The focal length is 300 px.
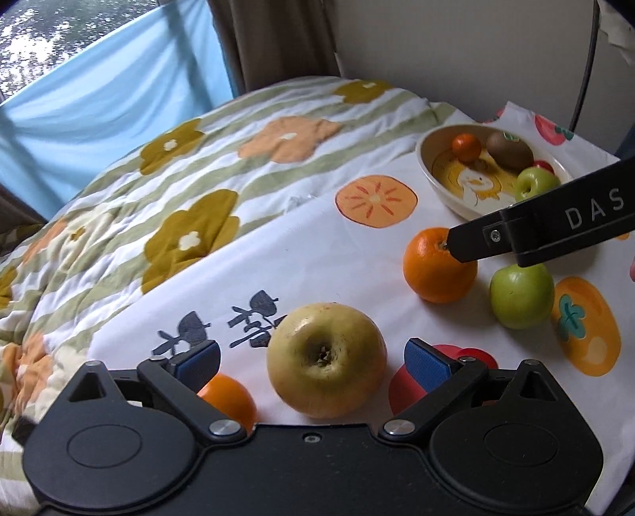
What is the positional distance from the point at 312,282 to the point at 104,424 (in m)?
0.209

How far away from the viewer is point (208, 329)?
24.1 cm

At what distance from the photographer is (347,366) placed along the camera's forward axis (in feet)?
0.495

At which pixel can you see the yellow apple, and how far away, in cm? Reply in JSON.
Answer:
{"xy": [326, 359], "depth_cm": 15.3}

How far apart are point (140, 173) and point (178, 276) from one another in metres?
0.829

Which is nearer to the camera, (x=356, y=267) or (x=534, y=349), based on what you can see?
(x=534, y=349)

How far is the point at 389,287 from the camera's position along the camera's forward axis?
237 mm

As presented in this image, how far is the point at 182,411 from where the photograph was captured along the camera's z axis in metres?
0.067

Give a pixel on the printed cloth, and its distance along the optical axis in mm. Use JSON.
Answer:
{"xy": [302, 254], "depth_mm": 273}

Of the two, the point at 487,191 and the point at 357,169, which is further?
the point at 357,169

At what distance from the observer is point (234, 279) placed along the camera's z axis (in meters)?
0.270

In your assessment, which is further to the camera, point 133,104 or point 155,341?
point 133,104

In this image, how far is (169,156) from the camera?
2.876 ft

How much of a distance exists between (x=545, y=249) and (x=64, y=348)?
2.667ft

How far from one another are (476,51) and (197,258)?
1.050 meters

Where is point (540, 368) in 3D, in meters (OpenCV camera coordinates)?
(0.081, 0.033, 0.078)

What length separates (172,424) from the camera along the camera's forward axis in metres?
0.058

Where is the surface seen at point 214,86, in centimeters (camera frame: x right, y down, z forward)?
(-50.0, -96.4, 122.5)

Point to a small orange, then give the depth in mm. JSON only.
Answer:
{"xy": [228, 399], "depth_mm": 164}

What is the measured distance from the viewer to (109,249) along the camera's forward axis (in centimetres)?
66.3
